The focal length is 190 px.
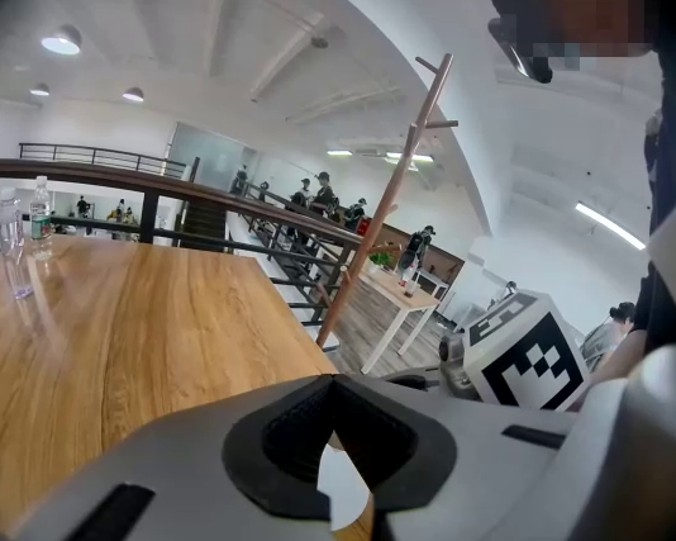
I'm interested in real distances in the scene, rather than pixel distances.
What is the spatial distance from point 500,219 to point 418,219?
6.121 ft

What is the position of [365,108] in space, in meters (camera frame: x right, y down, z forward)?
(0.546, -3.210, 3.150)

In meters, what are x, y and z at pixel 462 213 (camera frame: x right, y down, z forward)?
(2.813, -1.316, 3.830)

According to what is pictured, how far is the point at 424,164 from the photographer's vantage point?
3.923 meters

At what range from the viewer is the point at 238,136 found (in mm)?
4435

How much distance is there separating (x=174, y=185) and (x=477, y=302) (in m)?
4.665

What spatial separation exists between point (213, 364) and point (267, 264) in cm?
230.0

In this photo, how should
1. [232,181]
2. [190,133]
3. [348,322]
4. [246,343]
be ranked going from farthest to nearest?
[232,181]
[190,133]
[348,322]
[246,343]

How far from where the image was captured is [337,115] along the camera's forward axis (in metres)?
3.808

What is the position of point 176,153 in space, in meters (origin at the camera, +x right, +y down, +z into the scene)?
(-4.277, -3.202, 3.754)

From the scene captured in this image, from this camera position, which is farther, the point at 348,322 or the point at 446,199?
the point at 446,199

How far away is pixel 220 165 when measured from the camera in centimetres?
468.4

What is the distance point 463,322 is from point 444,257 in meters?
1.507

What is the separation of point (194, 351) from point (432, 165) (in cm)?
496.3

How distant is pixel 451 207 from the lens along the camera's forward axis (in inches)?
157.27

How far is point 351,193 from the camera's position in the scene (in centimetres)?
524.5

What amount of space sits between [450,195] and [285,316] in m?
4.843

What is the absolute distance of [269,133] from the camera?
481.8cm

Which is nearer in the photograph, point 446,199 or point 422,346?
point 422,346

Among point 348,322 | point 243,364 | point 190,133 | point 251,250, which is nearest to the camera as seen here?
point 243,364

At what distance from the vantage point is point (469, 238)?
370.9cm

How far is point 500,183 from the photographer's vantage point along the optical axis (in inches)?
94.51

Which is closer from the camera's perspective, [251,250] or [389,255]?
[251,250]
